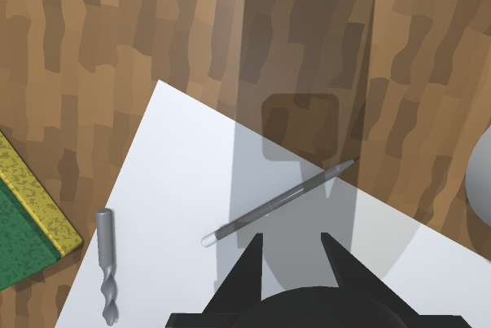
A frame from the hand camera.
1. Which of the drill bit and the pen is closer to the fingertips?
the pen
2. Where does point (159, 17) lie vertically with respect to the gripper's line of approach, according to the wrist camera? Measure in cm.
up: 14 cm
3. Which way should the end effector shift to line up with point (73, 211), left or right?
left
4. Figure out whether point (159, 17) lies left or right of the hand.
left
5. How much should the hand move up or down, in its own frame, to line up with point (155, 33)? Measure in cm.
up: 13 cm
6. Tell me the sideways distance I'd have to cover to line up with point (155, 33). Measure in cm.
left: 9 cm
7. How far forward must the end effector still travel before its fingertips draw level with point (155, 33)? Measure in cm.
~4 cm
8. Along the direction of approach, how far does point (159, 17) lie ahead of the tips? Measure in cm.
~4 cm
